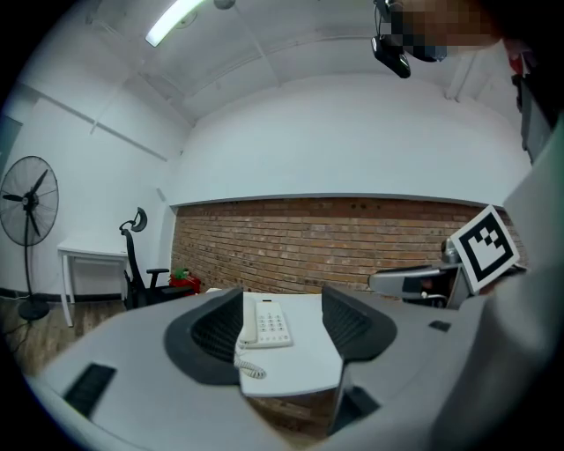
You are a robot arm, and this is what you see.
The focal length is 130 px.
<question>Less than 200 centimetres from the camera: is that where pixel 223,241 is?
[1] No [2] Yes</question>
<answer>2</answer>
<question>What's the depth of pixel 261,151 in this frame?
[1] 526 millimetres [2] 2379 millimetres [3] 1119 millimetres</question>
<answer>3</answer>
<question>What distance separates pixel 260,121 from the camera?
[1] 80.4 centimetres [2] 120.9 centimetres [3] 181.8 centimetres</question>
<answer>2</answer>
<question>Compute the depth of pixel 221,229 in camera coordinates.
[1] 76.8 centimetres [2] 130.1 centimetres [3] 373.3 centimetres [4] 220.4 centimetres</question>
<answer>2</answer>
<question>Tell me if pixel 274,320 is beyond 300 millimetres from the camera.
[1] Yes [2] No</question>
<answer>1</answer>
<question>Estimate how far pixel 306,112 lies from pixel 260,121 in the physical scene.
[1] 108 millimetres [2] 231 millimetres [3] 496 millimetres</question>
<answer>3</answer>
